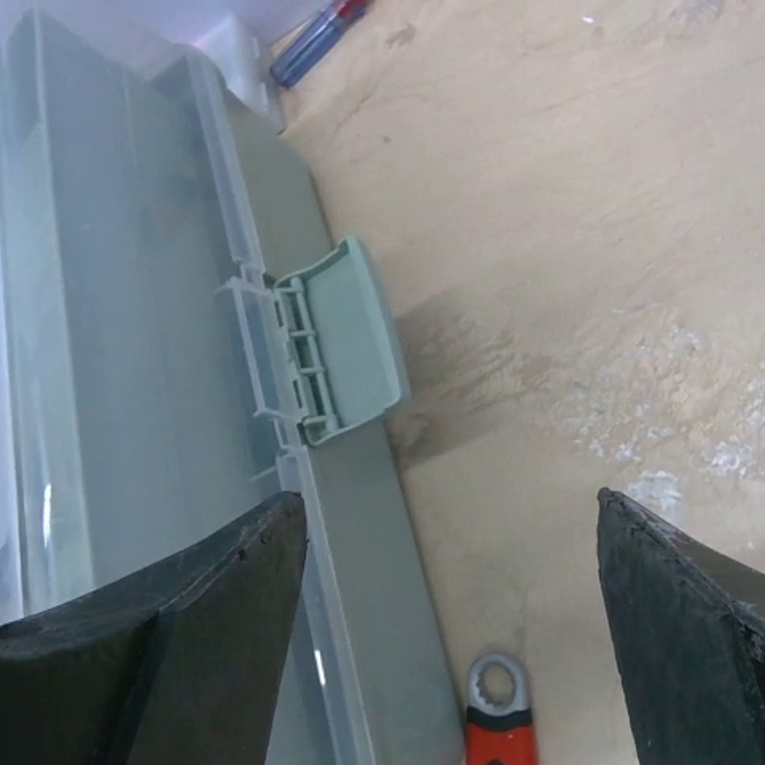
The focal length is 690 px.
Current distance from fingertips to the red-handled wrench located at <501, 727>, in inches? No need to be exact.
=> I'd put it at 9 inches.
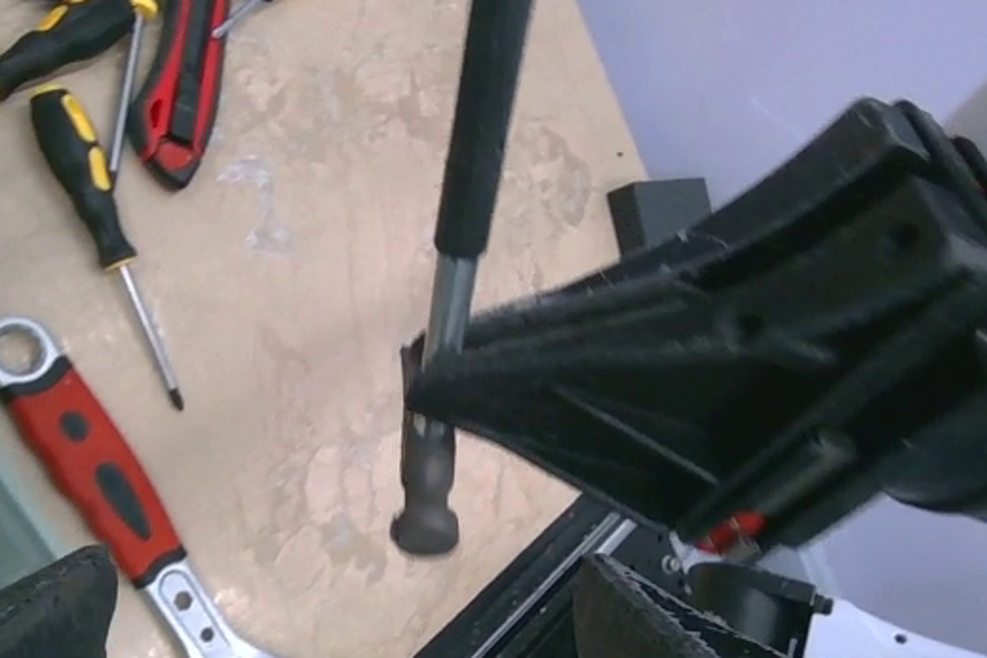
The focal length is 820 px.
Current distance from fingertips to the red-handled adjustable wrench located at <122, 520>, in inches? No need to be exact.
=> I'd put it at 10 inches.
